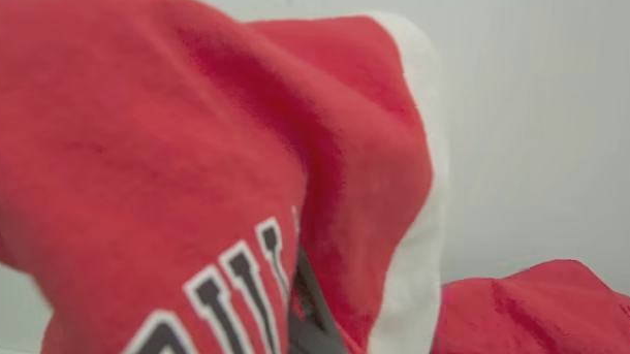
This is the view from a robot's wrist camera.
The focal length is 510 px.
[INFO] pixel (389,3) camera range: 56 cm.
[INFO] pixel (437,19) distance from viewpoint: 57 cm.
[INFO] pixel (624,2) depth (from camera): 58 cm.
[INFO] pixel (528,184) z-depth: 64 cm.
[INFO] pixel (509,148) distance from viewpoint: 62 cm.
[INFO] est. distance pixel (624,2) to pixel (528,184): 22 cm.
